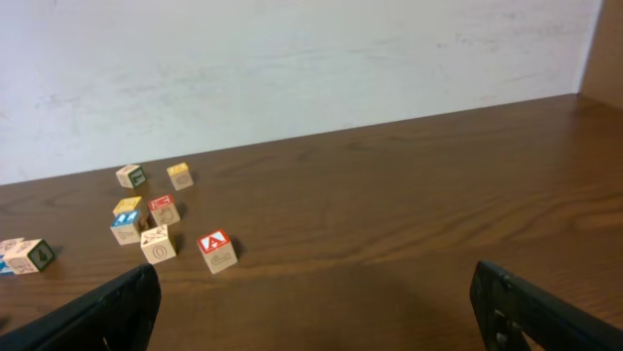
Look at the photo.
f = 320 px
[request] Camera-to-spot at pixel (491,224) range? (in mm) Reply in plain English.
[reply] Depth: 339 millimetres.
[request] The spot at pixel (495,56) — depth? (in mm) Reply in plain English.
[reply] It's 565 millimetres away.
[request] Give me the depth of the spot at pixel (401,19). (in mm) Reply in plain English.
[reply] The depth is 528 millimetres.
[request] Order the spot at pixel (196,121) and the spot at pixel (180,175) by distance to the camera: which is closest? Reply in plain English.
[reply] I'd say the spot at pixel (180,175).
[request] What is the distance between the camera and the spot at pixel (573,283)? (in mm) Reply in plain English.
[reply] Around 265 millimetres.
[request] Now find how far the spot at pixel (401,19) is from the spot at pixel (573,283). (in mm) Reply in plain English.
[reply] I'd say 444 millimetres.
